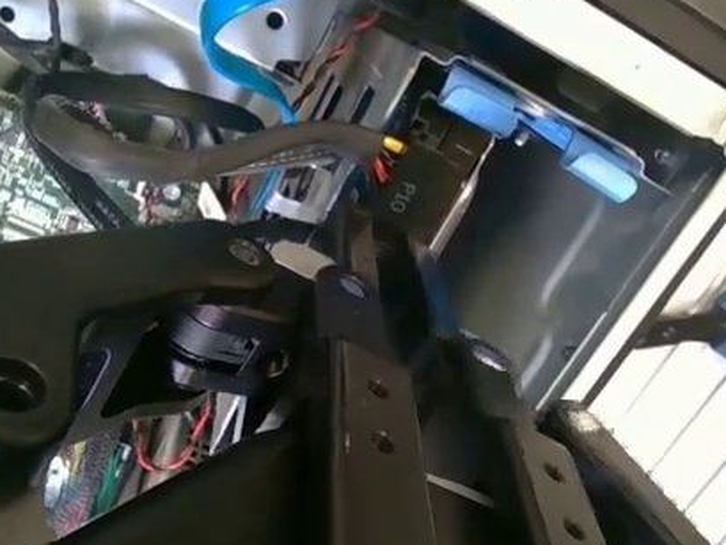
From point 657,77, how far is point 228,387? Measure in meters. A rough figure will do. Between point 657,77 and point 228,387, the distance is 0.10 meters.
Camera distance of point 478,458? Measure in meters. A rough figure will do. The image puts point 478,458 at a depth of 0.10 meters.
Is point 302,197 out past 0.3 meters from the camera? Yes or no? no
